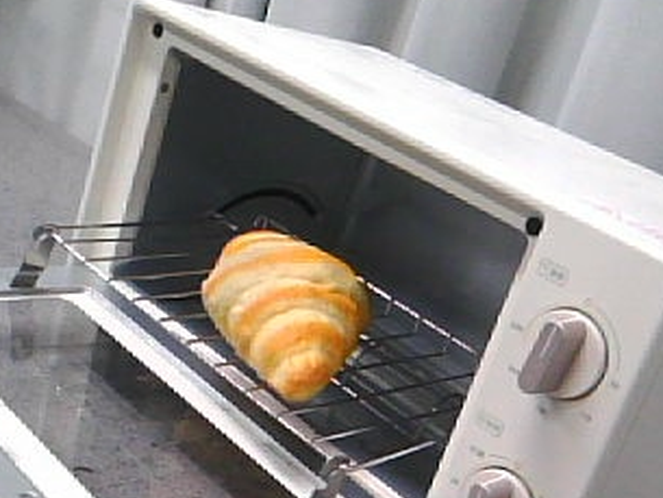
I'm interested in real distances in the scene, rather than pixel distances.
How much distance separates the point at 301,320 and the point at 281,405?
8.2cm

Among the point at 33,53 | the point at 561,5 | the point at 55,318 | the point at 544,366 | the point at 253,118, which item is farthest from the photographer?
the point at 33,53

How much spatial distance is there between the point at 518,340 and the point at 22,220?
0.50 meters

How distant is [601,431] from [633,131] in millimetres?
347

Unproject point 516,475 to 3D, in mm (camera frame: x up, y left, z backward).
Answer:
(-94, -77, -433)

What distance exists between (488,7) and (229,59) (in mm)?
291

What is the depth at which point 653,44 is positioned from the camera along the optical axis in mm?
695

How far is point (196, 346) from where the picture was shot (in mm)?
593

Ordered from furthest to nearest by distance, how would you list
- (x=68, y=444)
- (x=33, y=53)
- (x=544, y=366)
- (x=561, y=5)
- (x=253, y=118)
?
(x=33, y=53), (x=561, y=5), (x=253, y=118), (x=68, y=444), (x=544, y=366)

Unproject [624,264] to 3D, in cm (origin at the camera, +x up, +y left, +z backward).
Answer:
(-0.6, -11.2, -40.3)

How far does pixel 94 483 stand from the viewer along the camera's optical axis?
1.651ft

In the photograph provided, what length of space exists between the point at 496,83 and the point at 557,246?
1.368 ft

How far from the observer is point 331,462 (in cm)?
50.6

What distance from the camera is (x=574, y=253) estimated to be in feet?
1.37

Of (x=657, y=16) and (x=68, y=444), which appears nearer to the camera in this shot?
(x=68, y=444)

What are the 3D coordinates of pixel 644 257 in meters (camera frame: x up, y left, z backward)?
(-0.003, -0.118, -0.399)

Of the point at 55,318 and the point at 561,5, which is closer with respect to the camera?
the point at 55,318

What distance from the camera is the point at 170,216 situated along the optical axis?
2.151ft

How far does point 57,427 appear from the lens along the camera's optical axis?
54.4 centimetres

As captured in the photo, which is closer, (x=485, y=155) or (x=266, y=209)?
(x=485, y=155)

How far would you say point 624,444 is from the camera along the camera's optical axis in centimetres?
41.2

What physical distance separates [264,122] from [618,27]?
0.24 meters

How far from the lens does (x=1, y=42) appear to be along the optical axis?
116.5 cm
